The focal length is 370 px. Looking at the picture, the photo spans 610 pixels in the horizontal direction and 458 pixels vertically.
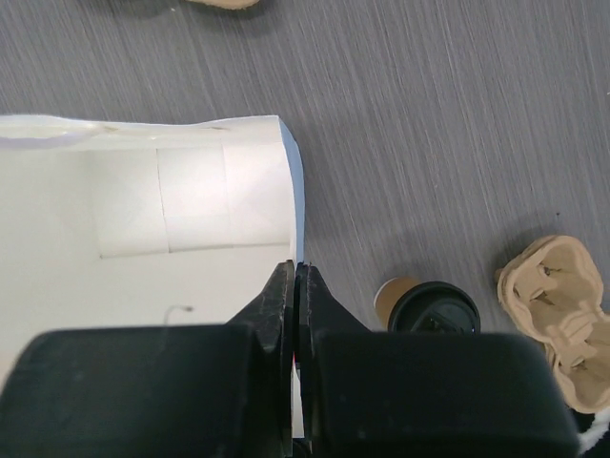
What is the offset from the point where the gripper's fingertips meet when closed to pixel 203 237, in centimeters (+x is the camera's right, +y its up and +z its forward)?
(-10.6, 0.9, 24.5)

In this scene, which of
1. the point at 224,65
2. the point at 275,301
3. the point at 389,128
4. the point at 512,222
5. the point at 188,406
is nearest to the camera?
the point at 188,406

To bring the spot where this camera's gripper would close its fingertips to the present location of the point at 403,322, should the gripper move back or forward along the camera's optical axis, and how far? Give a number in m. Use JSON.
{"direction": "forward", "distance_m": 0.181}

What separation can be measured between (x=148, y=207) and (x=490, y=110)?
39.1 centimetres

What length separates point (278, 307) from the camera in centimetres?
9.6

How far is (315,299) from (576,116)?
1.588 ft

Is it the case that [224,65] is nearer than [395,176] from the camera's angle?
Yes

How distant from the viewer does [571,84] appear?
43.2 centimetres

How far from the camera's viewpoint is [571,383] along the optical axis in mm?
418

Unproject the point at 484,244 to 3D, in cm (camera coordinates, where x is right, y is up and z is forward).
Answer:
(21.1, -1.9, 44.0)

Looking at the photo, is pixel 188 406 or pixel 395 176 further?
pixel 395 176

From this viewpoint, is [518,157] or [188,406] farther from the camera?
[518,157]

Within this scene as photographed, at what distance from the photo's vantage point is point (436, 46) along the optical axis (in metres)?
0.41

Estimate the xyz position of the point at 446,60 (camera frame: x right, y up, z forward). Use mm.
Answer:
(155, 185, 409)

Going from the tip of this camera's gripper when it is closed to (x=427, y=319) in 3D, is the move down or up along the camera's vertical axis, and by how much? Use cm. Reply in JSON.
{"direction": "down", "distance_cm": 6.2}

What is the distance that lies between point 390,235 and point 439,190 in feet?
0.25

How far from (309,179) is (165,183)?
0.15m

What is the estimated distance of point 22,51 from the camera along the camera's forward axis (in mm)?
354

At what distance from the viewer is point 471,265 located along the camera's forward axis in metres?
0.44

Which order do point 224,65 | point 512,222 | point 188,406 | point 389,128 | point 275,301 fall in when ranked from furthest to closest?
point 512,222 > point 389,128 > point 224,65 > point 275,301 > point 188,406

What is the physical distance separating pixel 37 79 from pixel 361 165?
33.5cm

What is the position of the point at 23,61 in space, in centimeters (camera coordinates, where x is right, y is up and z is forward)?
(-27.3, 16.1, 35.6)

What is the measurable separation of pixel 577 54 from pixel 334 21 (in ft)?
0.94

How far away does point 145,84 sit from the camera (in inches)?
14.64

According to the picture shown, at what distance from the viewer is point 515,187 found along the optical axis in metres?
0.44

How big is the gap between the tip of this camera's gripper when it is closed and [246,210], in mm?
254

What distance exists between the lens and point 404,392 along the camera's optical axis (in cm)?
3.1
